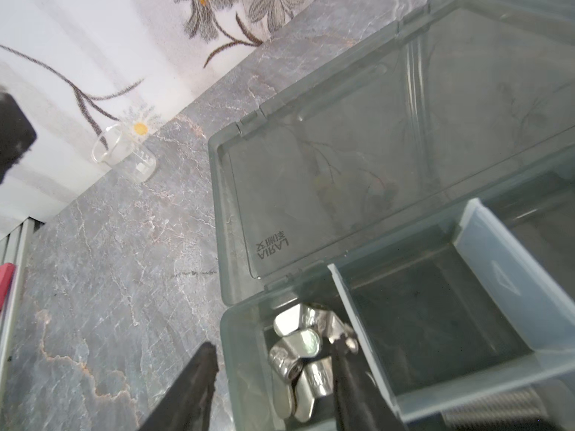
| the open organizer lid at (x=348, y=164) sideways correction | right: 6.8 centimeters |
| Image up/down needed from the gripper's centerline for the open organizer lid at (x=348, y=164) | up |
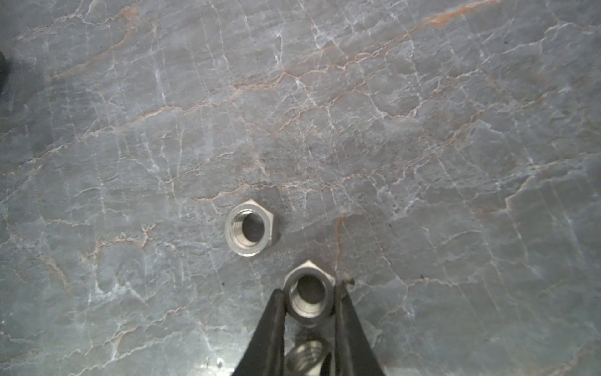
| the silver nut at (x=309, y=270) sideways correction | right: 0.1 centimeters |
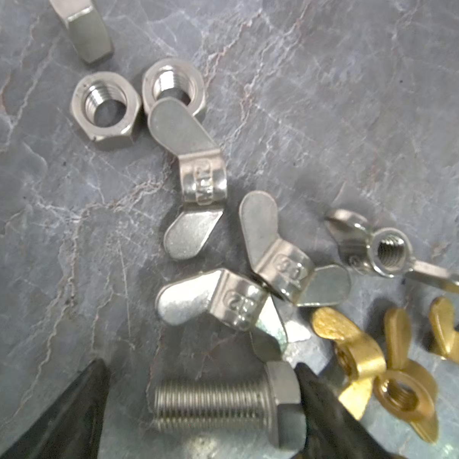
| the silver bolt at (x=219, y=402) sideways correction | right: 0.8 centimeters |
